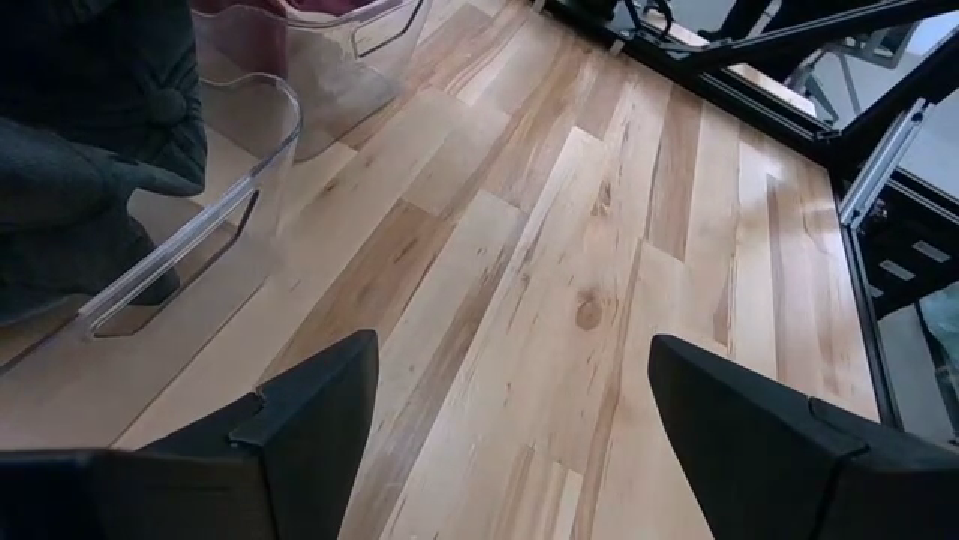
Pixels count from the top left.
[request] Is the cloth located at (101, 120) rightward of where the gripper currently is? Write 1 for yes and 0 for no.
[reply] 0
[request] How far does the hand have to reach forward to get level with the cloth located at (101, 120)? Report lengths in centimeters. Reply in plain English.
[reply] Counting only the direction the gripper points, the cloth located at (101, 120) is ahead of the jaw tips by 11.9 cm.
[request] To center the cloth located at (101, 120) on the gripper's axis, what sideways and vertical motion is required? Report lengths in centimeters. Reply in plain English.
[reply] Aligning the claw with the cloth located at (101, 120) in the end effector's frame takes 17.5 cm left and 4.7 cm up.
